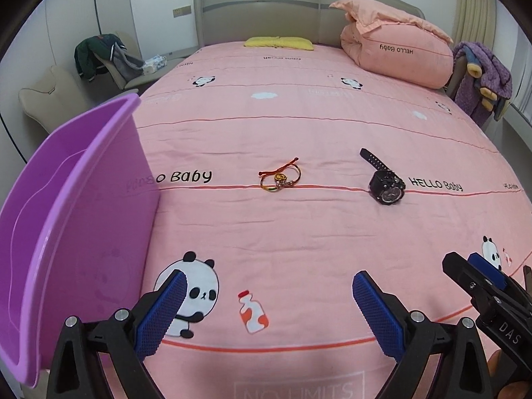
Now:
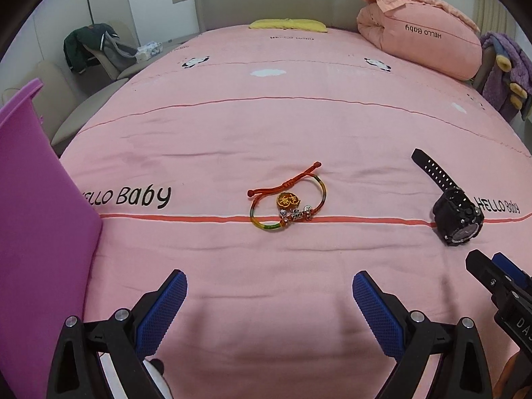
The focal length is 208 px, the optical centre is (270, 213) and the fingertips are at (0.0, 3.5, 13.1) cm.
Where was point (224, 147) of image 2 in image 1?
[241, 150]
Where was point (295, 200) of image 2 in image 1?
[284, 177]
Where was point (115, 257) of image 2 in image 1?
[176, 210]
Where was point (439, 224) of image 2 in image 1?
[373, 190]
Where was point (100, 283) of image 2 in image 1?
[164, 227]
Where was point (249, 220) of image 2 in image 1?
[260, 187]
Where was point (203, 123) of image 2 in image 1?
[224, 134]
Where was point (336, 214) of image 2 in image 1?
[307, 184]
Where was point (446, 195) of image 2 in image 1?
[377, 173]
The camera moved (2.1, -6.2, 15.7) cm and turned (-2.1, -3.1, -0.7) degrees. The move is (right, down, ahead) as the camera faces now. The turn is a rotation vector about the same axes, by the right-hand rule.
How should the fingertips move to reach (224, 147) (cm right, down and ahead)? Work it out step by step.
In image 1: (241, 150)
Lens distortion: small
Corrected for the turn = (241, 150) rotated by (2.1, 3.1, 0.7) degrees = (253, 142)
Parallax in x = 253 - 224 = 29 px
Pixels from centre = 253 - 270 = -17 px
Depth = (focal length * move right - pixels from centre * move ahead) / parallax = (208 * 2.1 - (-17) * 15.7) / 29 = (436.8 - (-266.9)) / 29 = 703.7 / 29 = 24.3 cm
Right of the camera ≈ -5.6 cm
Down from the camera ≈ -8.1 cm
Offset = (right, down, depth) - fingertips = (-5.6, -8.1, 24.3) - (0.0, 3.5, 13.1) = (-5.6, -11.6, 11.2) cm
Between the fingers? no
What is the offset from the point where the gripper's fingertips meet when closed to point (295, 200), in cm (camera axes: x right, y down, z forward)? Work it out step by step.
In image 1: (284, 177)
Lens distortion: small
Corrected for the turn = (284, 177) rotated by (2.1, 3.1, 0.7) degrees = (296, 169)
Parallax in y = 169 - 200 = -31 px
Pixels from centre = 169 - 213 = -44 px
Depth = (focal length * move down - pixels from centre * move ahead) / parallax = (208 * (-6.2) - (-44) * 15.7) / (-31) = (-1289.6 - (-690.8)) / (-31) = -598.8 / (-31) = 19.3 cm
Right of the camera = (x - centre x) * depth / focal length = (295 - 270) * 19.3 / 208 = 2.3 cm
Down from the camera = (y - centre y) * depth / focal length = (200 - 213) * 19.3 / 208 = -1.2 cm
Offset = (right, down, depth) - fingertips = (2.3, -1.2, 19.3) - (0.0, 3.5, 13.1) = (2.3, -4.7, 6.2) cm
Between the fingers? no
